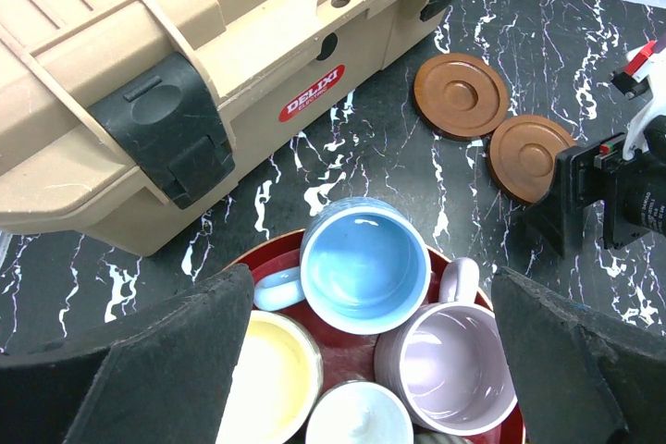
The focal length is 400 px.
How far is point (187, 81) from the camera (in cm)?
19.1
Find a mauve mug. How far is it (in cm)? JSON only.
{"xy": [440, 364], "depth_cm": 34.3}
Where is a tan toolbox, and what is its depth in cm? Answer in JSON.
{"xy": [154, 92], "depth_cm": 18.5}
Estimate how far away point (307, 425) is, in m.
0.258
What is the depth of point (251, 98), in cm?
23.5
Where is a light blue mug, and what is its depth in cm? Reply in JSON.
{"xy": [361, 277], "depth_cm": 34.3}
